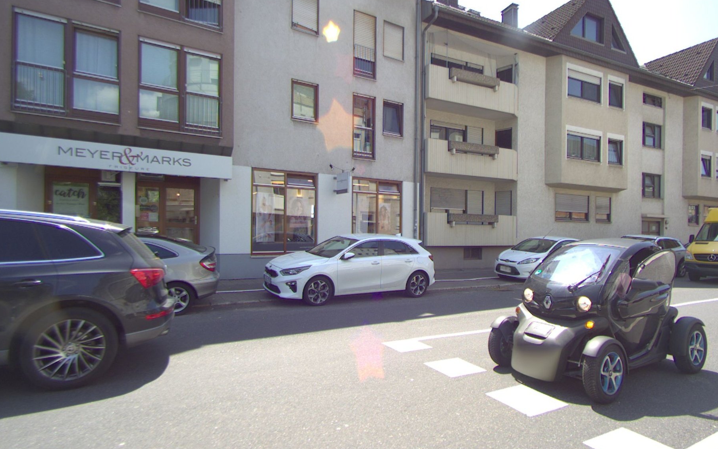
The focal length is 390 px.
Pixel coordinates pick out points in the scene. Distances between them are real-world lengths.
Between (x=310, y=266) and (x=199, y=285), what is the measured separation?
394 centimetres

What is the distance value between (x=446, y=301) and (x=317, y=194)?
239 inches

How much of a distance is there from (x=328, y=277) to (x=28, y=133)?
748cm

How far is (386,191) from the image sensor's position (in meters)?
14.6

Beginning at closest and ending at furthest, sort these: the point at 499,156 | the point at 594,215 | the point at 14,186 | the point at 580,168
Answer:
1. the point at 14,186
2. the point at 499,156
3. the point at 580,168
4. the point at 594,215

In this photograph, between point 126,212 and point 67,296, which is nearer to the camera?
point 67,296

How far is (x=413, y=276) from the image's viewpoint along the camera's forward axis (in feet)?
31.6

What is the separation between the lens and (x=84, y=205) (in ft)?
36.0

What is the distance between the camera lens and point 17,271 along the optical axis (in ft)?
11.8

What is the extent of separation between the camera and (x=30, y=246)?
445cm

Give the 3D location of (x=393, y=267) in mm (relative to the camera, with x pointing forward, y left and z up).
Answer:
(9241, -828, -979)

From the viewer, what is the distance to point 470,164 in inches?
628

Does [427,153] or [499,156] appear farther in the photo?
[499,156]

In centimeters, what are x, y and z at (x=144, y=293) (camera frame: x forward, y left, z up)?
(401, 217, -68)

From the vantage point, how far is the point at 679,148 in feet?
75.7

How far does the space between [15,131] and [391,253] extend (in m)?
8.83

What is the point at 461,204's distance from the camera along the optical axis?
57.4ft

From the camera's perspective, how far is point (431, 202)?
1682cm

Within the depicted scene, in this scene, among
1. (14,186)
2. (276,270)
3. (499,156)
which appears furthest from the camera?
(499,156)

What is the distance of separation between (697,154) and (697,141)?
733 millimetres

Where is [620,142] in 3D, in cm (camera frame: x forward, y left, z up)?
(1980, -1342, 404)

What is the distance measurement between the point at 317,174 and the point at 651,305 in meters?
10.4

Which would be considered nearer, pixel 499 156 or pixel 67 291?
pixel 67 291
